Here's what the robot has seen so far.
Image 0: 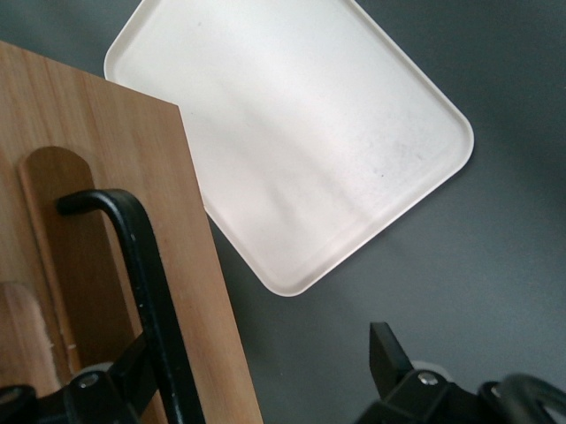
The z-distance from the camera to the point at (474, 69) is 31.2 centimetres.
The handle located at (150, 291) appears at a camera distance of 11.6 centimetres.
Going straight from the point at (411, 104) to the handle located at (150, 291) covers 30.4 centimetres.
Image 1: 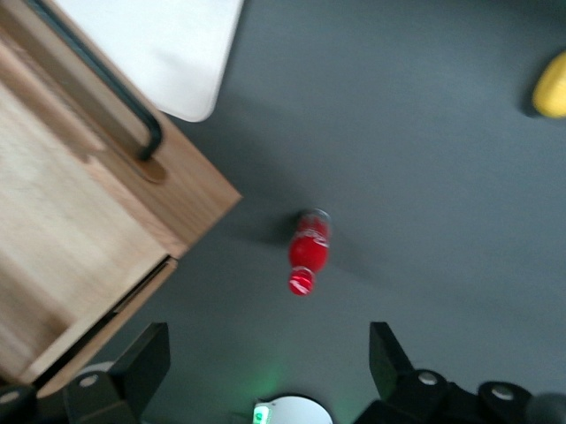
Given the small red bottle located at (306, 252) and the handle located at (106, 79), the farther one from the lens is the small red bottle.
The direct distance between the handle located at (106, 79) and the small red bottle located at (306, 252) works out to 28.7 centimetres.
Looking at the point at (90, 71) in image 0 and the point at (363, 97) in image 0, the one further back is the point at (90, 71) in image 0.
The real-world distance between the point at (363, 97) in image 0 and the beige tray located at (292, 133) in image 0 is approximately 8.2 centimetres.
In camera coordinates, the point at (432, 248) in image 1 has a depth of 55.5 centimetres.
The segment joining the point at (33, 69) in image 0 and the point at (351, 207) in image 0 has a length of 28.7 centimetres.
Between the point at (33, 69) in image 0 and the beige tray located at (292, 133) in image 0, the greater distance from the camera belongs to the beige tray located at (292, 133) in image 0.
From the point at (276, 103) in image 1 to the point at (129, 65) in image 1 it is 23.1 centimetres.
